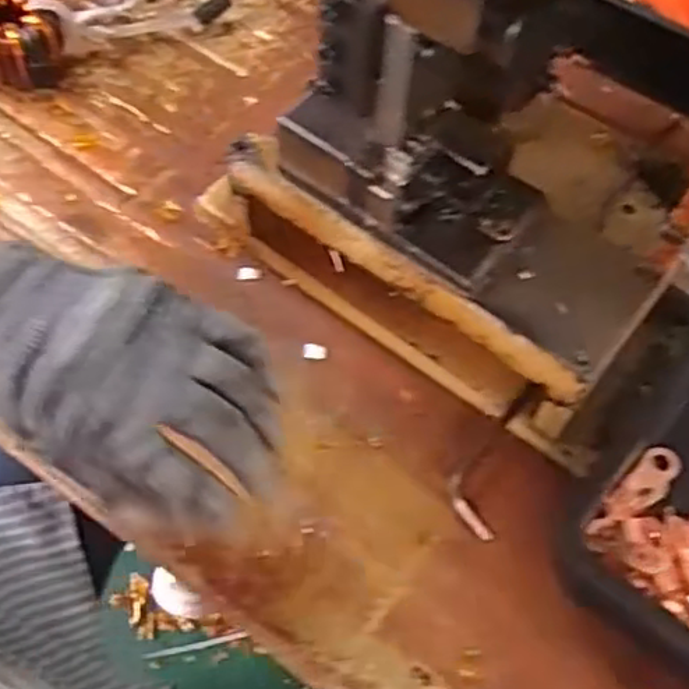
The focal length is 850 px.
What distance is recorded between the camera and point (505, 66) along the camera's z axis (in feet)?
1.315

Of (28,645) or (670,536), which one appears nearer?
(670,536)

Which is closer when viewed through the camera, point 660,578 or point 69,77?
point 660,578

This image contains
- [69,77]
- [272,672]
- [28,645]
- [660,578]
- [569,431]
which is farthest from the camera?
[272,672]

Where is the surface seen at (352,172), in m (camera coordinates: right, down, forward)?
(0.004, -0.089, 0.438)

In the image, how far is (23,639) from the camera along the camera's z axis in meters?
0.547

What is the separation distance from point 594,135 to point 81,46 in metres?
0.392

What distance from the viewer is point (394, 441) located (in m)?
0.487

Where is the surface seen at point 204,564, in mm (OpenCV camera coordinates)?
(-72, 113, 443)

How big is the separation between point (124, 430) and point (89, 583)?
308 millimetres

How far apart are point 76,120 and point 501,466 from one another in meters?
0.389

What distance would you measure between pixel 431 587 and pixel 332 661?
0.205ft

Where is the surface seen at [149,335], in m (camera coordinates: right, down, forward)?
(-0.075, -0.004, 0.326)

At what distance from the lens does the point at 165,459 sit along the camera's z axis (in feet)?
1.040

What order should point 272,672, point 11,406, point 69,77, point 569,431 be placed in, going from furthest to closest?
point 272,672 → point 69,77 → point 569,431 → point 11,406

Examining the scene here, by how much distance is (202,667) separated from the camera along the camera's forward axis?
1043 millimetres

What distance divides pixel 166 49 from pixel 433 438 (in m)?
0.379

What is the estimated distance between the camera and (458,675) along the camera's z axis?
42.0 centimetres

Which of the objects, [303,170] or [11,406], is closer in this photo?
[11,406]

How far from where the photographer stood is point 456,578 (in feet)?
1.462

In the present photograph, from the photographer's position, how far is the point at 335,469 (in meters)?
0.477

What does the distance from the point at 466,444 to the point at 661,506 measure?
0.354ft

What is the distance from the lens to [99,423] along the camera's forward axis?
314mm
